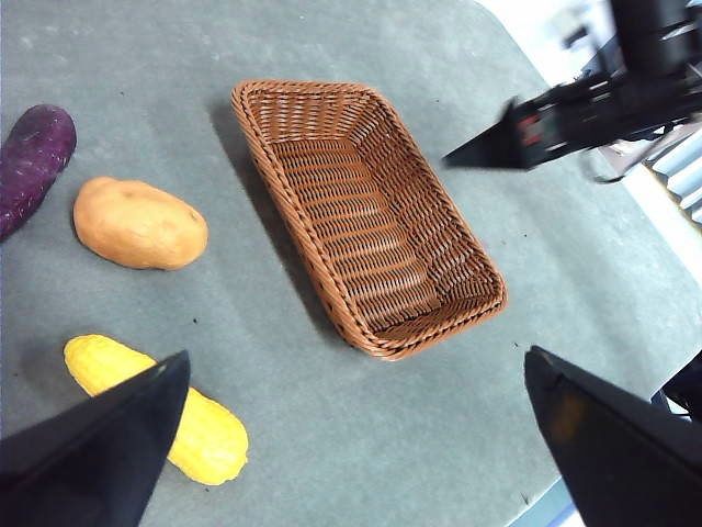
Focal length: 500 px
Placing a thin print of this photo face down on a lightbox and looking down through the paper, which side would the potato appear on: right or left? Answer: right
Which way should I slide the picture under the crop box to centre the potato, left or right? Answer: right
